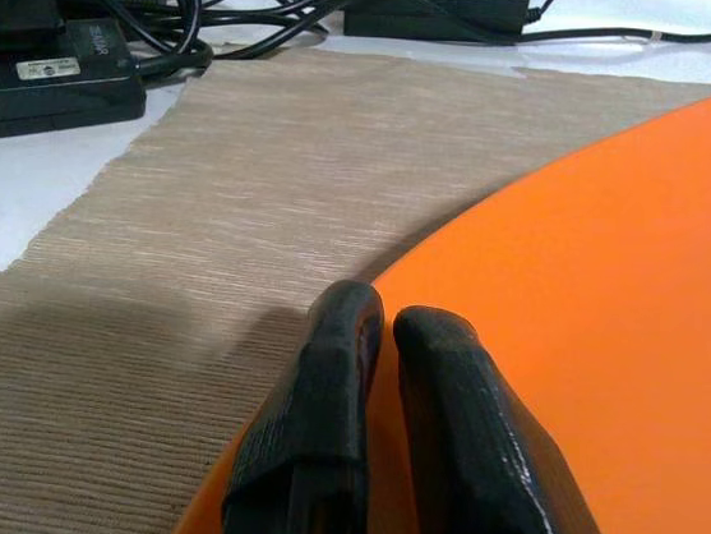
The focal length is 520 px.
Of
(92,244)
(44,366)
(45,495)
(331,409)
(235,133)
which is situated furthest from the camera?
(235,133)

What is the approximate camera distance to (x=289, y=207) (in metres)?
0.19

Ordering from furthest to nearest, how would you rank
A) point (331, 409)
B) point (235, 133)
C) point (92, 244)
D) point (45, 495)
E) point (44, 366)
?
point (235, 133) → point (92, 244) → point (44, 366) → point (45, 495) → point (331, 409)

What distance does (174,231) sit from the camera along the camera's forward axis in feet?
0.57

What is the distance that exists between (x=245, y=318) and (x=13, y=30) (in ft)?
0.53

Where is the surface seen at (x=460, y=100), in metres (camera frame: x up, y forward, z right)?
(0.088, 0.278, 0.055)

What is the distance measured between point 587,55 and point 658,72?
0.144 feet

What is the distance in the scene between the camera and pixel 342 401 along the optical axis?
0.211 ft

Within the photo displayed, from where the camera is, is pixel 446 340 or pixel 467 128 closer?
pixel 446 340

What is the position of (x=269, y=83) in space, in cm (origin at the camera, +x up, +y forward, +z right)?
(9.8, 28.0, -4.6)

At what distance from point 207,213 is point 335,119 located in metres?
0.10

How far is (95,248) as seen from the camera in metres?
0.16

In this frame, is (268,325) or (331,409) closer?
(331,409)

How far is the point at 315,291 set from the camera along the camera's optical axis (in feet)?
0.50

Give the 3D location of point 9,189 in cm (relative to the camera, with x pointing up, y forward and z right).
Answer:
(2.9, 19.3, -13.1)

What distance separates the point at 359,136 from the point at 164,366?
14.7cm

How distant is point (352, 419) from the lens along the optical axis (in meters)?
0.06

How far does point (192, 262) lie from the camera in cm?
16.1

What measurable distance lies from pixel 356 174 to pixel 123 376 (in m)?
0.12

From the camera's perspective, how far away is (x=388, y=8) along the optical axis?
0.37m

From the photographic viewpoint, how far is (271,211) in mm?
186

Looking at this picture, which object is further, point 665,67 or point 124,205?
point 665,67

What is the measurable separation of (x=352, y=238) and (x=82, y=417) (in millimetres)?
97
